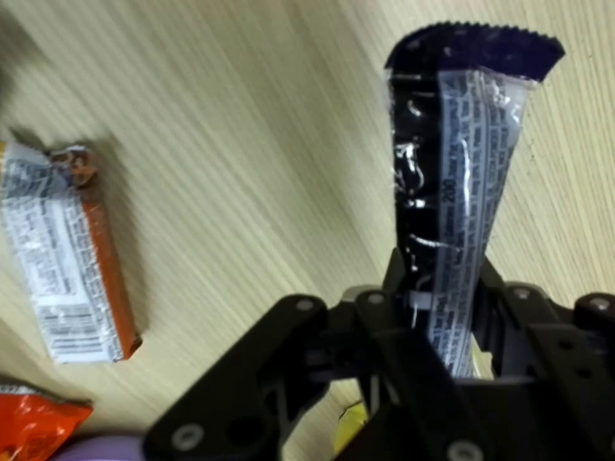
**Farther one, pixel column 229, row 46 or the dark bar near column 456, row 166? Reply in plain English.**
Pixel column 229, row 46, it's more distant.

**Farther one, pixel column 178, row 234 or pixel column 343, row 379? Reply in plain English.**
Pixel column 178, row 234, it's more distant.

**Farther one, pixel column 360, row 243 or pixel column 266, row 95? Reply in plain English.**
Pixel column 360, row 243, it's more distant.

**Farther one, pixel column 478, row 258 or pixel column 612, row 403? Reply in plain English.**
Pixel column 478, row 258, it's more distant.

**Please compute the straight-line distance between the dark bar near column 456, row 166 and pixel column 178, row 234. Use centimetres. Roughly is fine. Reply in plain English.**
~18 centimetres

